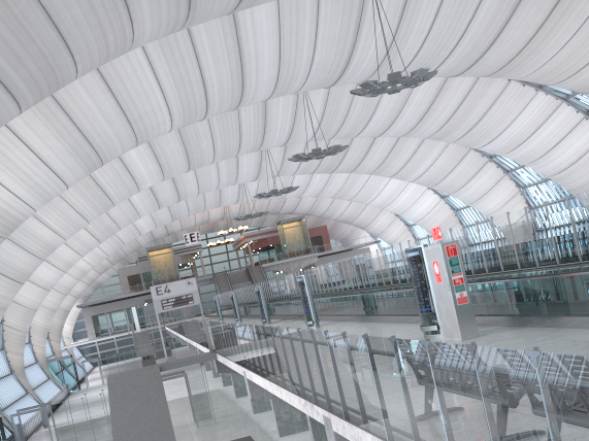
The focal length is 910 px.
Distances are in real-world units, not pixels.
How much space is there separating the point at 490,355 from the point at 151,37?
90.2 ft

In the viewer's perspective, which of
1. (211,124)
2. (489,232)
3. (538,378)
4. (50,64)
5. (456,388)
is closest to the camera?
(538,378)

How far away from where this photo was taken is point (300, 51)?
148ft

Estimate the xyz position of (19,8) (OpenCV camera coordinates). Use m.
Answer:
(-7.29, -5.60, 24.99)

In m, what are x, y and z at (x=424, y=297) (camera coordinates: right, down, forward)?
(2.61, 1.54, 18.20)

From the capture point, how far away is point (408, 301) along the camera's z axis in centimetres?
2370

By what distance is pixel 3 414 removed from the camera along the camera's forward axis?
50.8 meters

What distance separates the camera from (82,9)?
2645 centimetres

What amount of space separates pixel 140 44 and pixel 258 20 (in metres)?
11.3

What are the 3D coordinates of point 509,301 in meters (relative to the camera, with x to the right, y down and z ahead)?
(4.08, 1.54, 17.19)

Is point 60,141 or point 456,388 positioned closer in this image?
point 456,388

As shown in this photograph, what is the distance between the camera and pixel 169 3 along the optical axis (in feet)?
94.5

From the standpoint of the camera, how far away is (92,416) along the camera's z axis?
161 feet

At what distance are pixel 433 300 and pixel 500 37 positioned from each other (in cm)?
3269

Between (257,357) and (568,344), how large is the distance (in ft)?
23.5

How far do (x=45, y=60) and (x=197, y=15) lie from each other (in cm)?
589

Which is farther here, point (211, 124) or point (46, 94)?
point (211, 124)

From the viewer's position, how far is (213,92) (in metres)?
45.8

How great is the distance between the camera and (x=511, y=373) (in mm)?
5264

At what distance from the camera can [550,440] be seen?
16.1 ft

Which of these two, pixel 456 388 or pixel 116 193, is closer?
pixel 456 388

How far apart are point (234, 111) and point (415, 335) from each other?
141 feet

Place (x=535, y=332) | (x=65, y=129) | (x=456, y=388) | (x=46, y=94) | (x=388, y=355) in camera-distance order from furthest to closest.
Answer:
1. (x=65, y=129)
2. (x=46, y=94)
3. (x=535, y=332)
4. (x=388, y=355)
5. (x=456, y=388)
